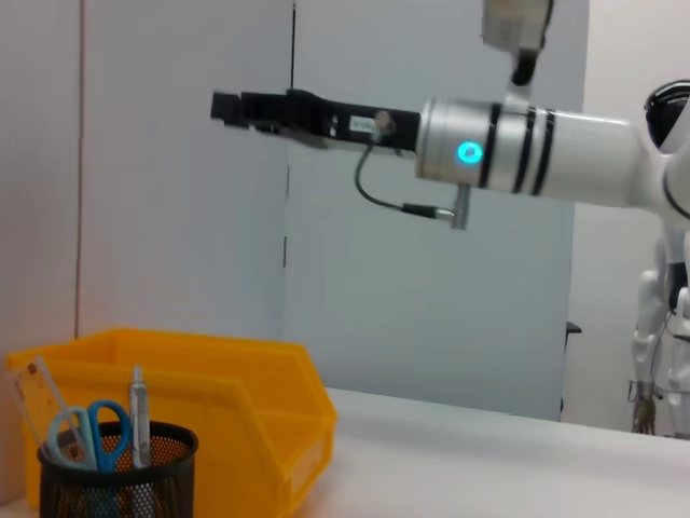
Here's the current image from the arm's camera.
Okay, the bin at (248, 421) versus the surface at (528, 413): which one's closer to the camera? Tell me briefly. -> The closer one is the bin at (248, 421).
Given the surface at (372, 385) and the surface at (471, 502), return the one farther from the camera. Tell me briefly. -> It's the surface at (372, 385).
Taking the surface at (386, 460) as the closer one, how much farther is the surface at (645, 31)? Tell me briefly. -> The surface at (645, 31) is farther by 1736 millimeters.
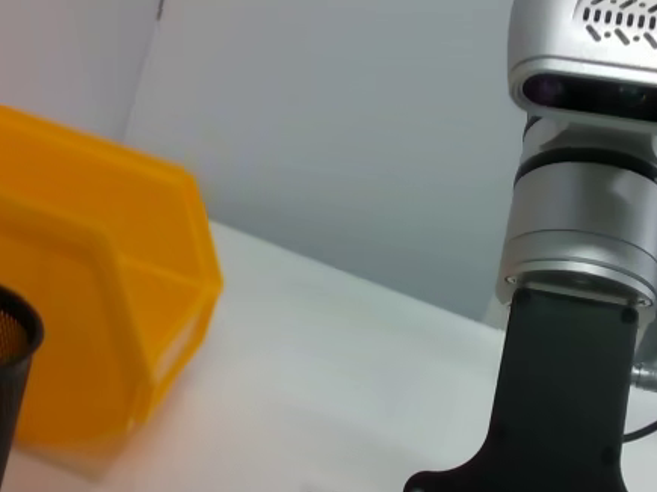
Okay, the surface at (565, 408) versus the surface at (82, 246): which one's closer to the camera? Tell me briefly. -> The closer one is the surface at (565, 408).
Given the surface at (532, 270) and the surface at (443, 115), return the one farther from the camera. Tell me briefly. -> It's the surface at (443, 115).
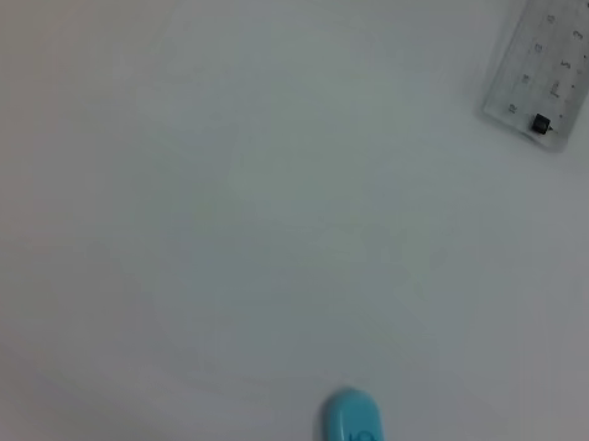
Given the ruler at (564, 32) and the surface at (27, 390), return the one farther from the camera. Tell me briefly. -> It's the ruler at (564, 32).
